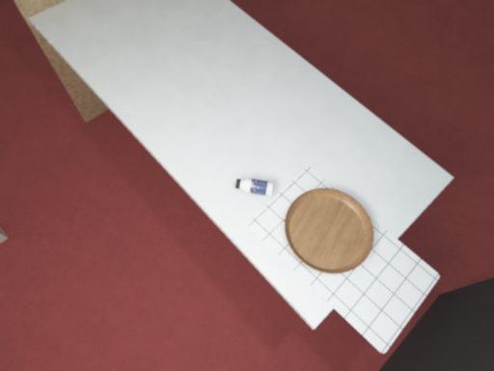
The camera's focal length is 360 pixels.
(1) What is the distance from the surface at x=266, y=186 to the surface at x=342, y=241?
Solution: About 10.4 inches
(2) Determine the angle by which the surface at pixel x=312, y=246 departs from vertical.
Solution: About 90 degrees
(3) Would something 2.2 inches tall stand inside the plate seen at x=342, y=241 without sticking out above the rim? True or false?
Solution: False
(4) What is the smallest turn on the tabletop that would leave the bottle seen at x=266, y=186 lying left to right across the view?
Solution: About 9 degrees
